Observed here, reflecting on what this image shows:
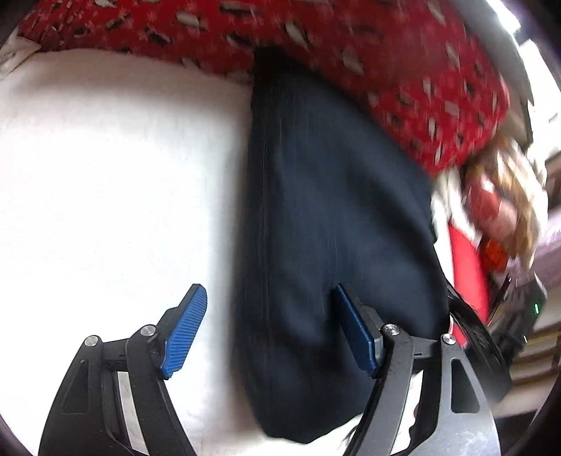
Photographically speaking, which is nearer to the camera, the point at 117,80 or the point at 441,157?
the point at 117,80

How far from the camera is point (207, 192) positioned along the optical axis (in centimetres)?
17.4

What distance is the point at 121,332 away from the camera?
112 millimetres

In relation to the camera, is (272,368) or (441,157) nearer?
(272,368)

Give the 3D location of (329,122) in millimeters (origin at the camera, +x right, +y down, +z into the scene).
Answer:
(51, -98, 173)

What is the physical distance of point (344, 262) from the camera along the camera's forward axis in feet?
0.441

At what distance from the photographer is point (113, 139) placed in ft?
0.462

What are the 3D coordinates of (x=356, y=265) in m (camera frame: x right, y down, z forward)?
(0.056, 0.023, 0.137)

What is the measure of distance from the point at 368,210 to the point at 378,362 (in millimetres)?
120

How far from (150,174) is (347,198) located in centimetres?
15.8

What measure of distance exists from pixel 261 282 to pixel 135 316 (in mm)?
95

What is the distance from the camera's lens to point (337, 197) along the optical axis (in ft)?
0.498

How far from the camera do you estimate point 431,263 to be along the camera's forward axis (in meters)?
0.149

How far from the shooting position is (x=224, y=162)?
0.189m

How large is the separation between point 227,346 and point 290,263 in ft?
0.284

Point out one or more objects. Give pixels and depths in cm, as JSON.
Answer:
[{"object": "white bed", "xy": [105, 175], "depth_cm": 13.3}, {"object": "dark trousers", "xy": [332, 210], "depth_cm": 14.5}]

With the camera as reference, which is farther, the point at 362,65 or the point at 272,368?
the point at 362,65

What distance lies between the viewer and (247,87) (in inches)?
9.16
